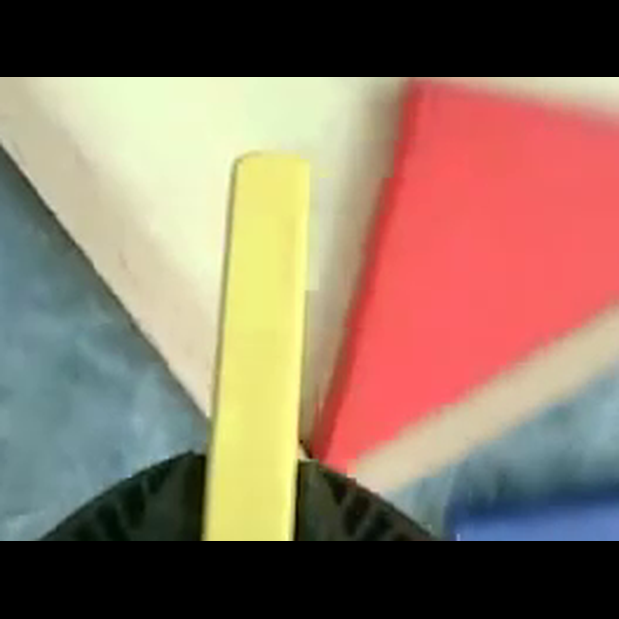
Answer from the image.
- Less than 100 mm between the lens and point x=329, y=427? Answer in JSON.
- {"answer": false}
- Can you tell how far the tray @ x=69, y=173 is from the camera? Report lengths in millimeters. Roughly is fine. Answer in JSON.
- {"answer_mm": 164}
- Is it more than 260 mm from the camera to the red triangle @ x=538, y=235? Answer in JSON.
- {"answer": false}
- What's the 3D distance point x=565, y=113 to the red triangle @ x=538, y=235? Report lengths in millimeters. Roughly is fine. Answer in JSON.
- {"answer_mm": 20}
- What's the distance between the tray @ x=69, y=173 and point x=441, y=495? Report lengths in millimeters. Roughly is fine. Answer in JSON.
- {"answer_mm": 88}
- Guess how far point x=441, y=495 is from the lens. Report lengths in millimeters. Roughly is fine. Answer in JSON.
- {"answer_mm": 194}
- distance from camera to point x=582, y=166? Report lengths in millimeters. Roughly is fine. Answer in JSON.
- {"answer_mm": 168}
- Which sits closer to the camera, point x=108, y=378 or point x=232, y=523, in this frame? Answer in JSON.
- {"answer": "point x=232, y=523"}
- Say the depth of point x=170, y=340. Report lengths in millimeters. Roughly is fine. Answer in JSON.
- {"answer_mm": 172}
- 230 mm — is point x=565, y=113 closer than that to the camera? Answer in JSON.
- {"answer": true}
